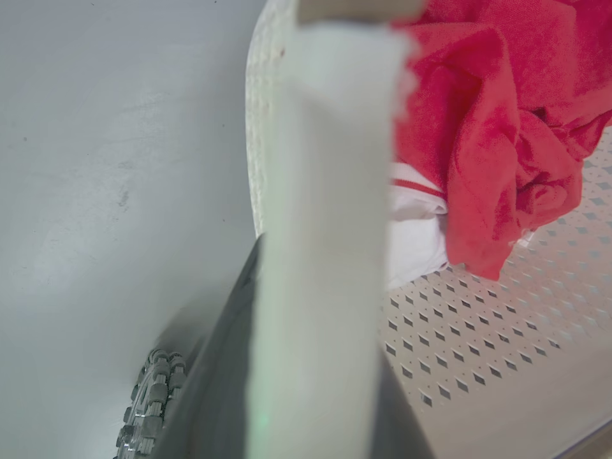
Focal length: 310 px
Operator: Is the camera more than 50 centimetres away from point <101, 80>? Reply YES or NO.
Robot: NO.
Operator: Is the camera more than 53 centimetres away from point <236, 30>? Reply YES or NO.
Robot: NO.
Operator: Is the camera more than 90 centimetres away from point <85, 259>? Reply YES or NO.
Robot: NO.
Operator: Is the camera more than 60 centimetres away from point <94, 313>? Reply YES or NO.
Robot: NO.
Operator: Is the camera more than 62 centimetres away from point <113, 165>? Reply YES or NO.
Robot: NO.
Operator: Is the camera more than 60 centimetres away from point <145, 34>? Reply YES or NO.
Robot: NO.
